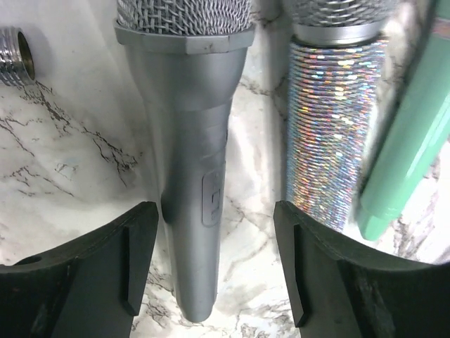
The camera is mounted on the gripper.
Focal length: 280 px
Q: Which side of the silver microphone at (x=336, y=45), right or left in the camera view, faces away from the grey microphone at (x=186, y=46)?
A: right
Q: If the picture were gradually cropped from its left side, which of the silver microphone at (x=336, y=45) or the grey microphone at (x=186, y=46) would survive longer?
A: the silver microphone
